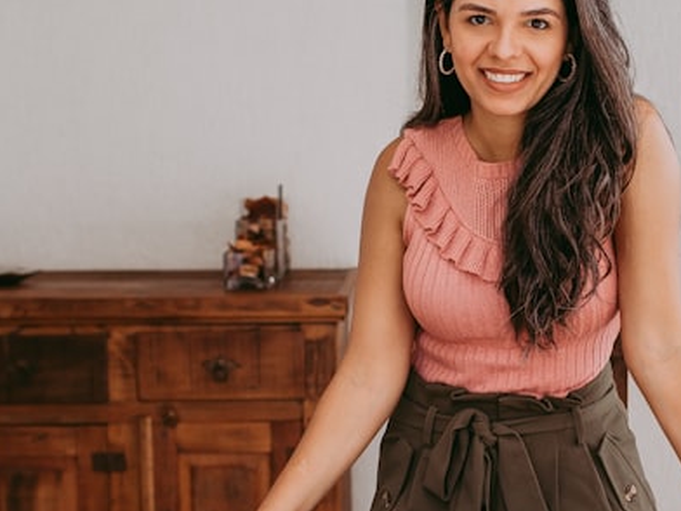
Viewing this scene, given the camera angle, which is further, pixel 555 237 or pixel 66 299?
pixel 66 299

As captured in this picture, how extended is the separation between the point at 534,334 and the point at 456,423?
17 centimetres

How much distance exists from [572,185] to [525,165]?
78mm

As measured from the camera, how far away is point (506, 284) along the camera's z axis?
6.65 feet

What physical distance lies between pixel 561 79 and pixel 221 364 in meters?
1.38

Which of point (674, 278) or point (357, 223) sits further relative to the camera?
point (357, 223)

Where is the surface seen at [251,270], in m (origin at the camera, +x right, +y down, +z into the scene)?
(-0.20, 0.03, 3.33)

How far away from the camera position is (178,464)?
3.26m

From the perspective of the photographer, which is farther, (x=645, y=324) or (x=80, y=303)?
(x=80, y=303)

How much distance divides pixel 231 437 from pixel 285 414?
13 centimetres

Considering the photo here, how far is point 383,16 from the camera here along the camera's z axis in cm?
362

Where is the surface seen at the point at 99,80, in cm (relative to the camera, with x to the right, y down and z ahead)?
(-59, -43, 372)

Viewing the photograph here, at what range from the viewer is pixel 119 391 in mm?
3244

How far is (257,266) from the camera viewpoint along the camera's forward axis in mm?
3338

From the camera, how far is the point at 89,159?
12.3 feet

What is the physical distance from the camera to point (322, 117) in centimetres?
367

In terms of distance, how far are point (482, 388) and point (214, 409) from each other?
48.3 inches

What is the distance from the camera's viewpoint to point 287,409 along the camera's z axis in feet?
10.5

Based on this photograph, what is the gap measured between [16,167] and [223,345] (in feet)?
2.87

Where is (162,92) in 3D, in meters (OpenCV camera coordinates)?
(-0.43, -0.40, 3.71)

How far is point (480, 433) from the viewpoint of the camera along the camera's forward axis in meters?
2.06
